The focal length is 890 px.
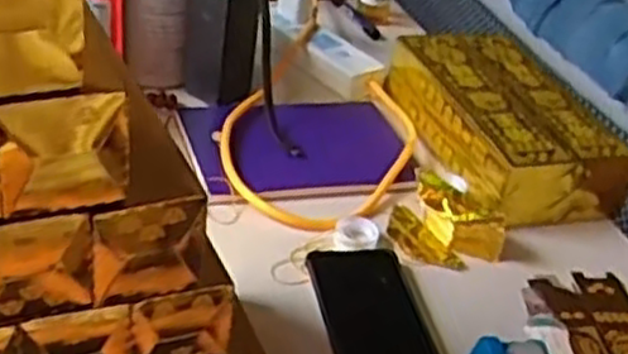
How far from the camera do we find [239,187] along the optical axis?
781 mm

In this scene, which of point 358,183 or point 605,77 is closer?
point 358,183

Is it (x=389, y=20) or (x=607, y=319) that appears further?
(x=389, y=20)

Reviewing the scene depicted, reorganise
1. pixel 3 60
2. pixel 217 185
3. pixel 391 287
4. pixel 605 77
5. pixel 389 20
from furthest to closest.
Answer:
1. pixel 605 77
2. pixel 389 20
3. pixel 217 185
4. pixel 391 287
5. pixel 3 60

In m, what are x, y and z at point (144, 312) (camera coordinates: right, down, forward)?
(-0.066, 0.053, 0.343)

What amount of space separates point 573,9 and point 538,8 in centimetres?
8.7

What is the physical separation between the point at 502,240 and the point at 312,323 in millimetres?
193

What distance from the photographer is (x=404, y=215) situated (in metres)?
0.802

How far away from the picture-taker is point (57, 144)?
0.289m

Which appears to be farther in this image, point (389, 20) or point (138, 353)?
point (389, 20)

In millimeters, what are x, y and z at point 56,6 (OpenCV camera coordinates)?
(-76, -50, 261)

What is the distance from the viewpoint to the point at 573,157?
0.807 meters

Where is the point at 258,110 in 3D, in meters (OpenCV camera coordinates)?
(-0.054, -0.065, 0.874)

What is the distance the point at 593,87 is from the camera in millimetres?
1598

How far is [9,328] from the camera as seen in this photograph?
31.8 cm

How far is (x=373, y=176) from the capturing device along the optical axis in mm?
821

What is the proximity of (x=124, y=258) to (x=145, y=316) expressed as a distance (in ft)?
0.101

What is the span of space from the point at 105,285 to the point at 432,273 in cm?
45.7

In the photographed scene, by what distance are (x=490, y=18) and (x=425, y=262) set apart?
4.068ft

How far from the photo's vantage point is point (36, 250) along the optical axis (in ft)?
1.010

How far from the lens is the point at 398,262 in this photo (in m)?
0.735

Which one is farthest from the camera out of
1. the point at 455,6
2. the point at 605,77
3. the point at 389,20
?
the point at 455,6

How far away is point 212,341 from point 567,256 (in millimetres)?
500
